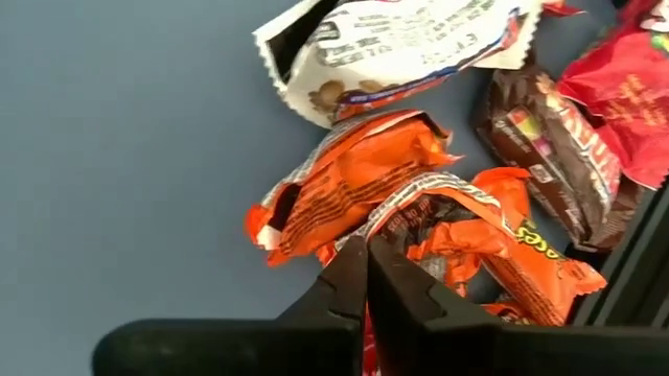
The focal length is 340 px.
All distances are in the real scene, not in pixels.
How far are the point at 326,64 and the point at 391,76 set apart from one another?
1.7cm

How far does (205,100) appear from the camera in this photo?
0.348 feet

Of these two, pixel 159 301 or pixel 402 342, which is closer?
pixel 402 342

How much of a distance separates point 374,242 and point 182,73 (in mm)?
78

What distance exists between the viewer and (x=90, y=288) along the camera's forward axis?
0.339ft

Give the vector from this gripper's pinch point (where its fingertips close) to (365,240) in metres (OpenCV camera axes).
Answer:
(-0.002, -0.003, -0.008)

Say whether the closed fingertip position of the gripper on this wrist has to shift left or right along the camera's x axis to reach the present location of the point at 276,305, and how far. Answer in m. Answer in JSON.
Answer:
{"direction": "left", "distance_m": 0.032}

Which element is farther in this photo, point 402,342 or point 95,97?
point 95,97

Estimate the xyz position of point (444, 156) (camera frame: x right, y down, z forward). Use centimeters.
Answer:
(3.4, -1.0, 10.4)

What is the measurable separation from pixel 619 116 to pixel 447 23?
89mm

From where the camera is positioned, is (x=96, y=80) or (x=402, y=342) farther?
(x=96, y=80)

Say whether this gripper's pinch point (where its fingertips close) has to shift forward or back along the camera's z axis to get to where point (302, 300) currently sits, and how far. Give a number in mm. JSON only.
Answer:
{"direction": "back", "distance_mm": 45}

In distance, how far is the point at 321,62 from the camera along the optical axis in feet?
0.278

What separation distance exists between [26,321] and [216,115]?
83 mm

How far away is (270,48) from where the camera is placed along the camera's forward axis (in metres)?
0.086

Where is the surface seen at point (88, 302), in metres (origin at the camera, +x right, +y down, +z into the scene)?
(-0.077, 0.035, 0.103)

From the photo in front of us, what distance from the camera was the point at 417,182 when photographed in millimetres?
102

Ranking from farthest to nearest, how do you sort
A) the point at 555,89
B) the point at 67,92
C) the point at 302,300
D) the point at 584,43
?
the point at 584,43 > the point at 555,89 > the point at 67,92 > the point at 302,300

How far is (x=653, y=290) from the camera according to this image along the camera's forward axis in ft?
0.546

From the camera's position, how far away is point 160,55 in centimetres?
10.1

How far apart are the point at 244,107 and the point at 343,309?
76 millimetres

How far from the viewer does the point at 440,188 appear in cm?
10.3

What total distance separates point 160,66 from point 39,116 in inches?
1.39

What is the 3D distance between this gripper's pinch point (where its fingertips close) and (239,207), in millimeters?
45

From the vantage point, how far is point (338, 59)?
0.084 meters

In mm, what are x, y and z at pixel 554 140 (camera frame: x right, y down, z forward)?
(82, -19, 127)

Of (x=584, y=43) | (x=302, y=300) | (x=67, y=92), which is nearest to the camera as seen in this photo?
(x=302, y=300)
